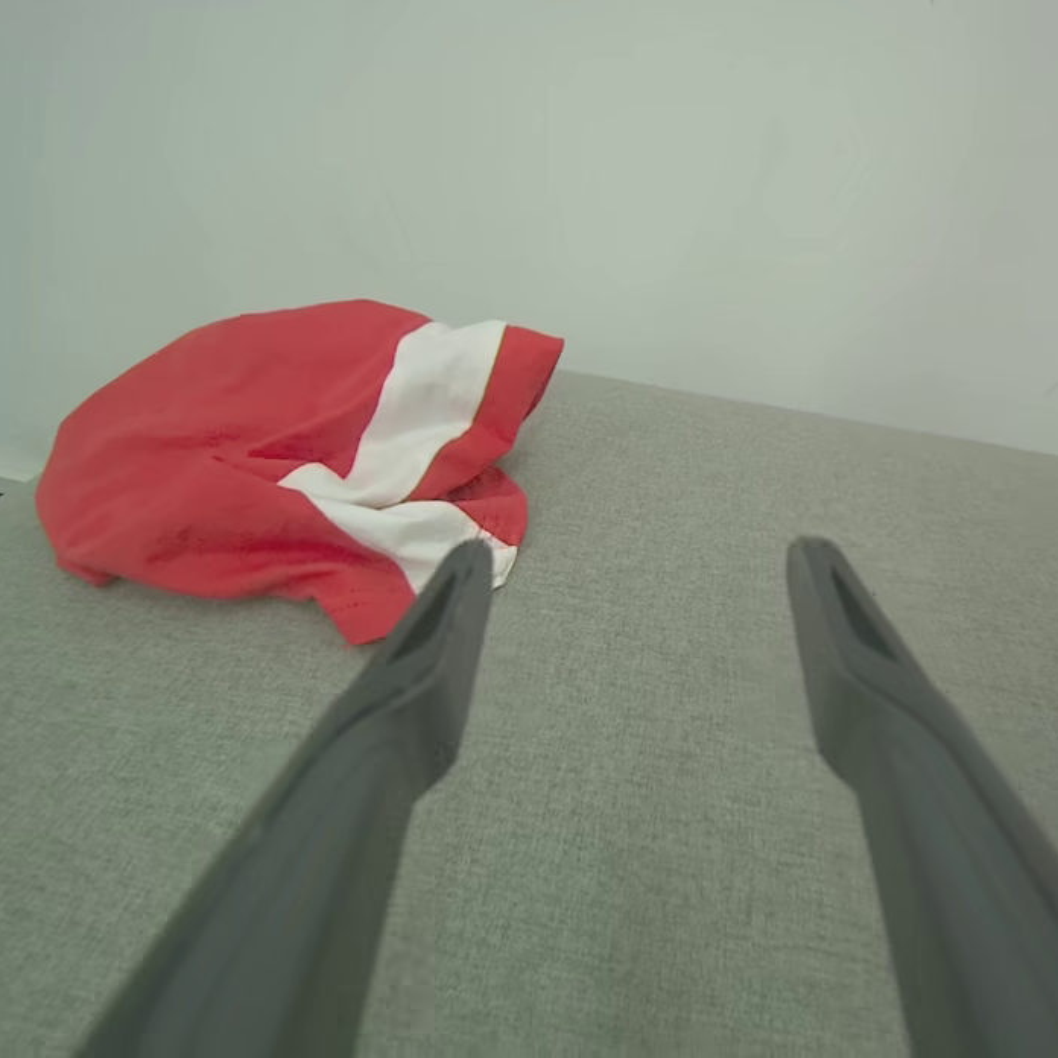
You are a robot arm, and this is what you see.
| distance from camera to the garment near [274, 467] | 25cm. |
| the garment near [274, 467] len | 19cm. |
